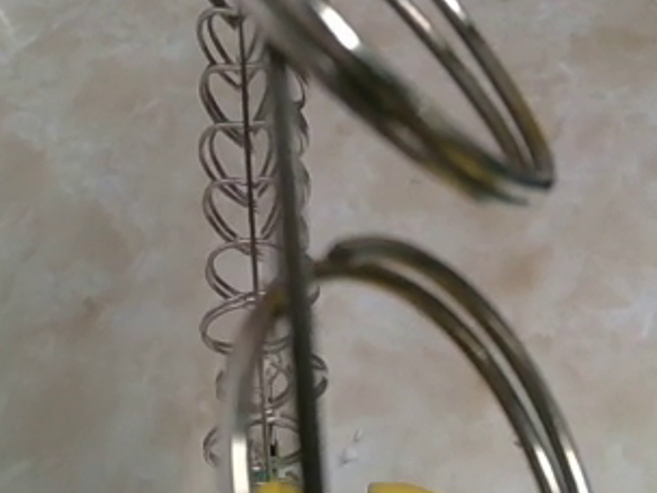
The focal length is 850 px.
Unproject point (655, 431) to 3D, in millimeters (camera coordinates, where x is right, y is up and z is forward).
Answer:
(134, -75, 348)

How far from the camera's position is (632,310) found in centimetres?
38.3

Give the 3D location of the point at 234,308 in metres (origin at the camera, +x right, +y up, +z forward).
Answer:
(-0.045, -0.029, 0.412)

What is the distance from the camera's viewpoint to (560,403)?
36.1 centimetres

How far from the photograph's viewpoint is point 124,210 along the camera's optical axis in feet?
1.522

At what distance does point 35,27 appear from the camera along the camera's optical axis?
58.1cm

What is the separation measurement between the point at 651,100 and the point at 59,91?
355 millimetres

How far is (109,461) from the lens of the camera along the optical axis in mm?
375

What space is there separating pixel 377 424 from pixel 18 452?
16.1 centimetres

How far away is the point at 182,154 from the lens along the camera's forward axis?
0.484m

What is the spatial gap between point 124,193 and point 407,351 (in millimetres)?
188

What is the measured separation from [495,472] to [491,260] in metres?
0.107

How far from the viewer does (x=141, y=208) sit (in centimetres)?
46.3

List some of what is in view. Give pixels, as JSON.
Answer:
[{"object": "keyring", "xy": [232, 206]}, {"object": "loose split rings", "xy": [530, 130]}]

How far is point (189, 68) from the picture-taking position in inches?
20.90

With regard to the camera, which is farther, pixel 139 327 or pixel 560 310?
pixel 139 327

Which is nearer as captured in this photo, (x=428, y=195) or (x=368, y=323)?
(x=368, y=323)

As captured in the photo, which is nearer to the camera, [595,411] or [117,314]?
[595,411]
